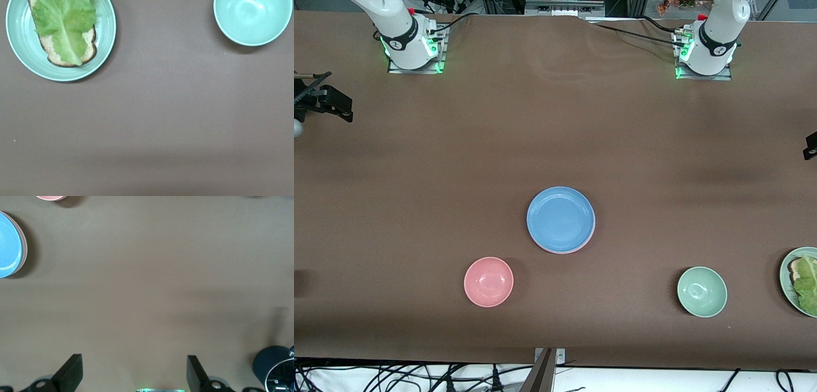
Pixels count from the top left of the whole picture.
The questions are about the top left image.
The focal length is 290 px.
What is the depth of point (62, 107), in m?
0.559
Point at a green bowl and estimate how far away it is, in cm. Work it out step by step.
Position in the image: (252, 5)
Opposite edges: (212, 5), (293, 5)
Size in the image = 293 − 212 = 81 px
True size ≈ 13.7 cm
Distance = focal length × true size ÷ size in the image = 290 × 13.7 ÷ 81 = 49.0 cm
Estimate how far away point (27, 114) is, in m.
0.561
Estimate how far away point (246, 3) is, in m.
0.526
